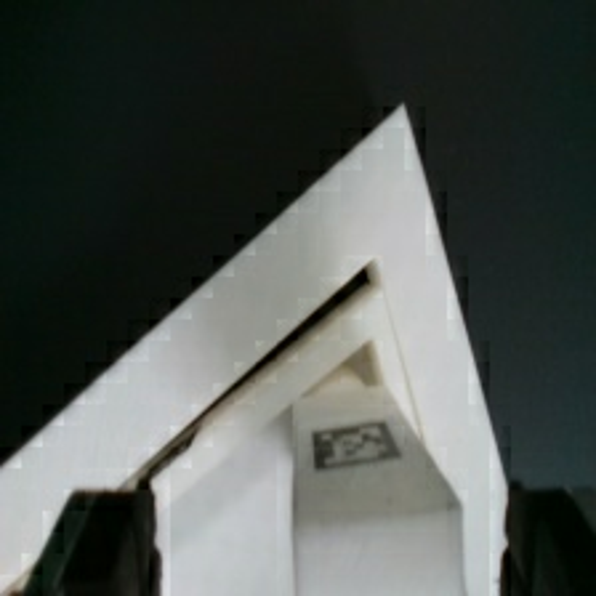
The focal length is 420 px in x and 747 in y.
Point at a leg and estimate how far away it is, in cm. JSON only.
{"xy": [355, 445], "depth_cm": 11.1}
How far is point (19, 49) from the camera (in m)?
0.157
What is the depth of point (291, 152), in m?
0.159
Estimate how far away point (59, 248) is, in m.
0.160
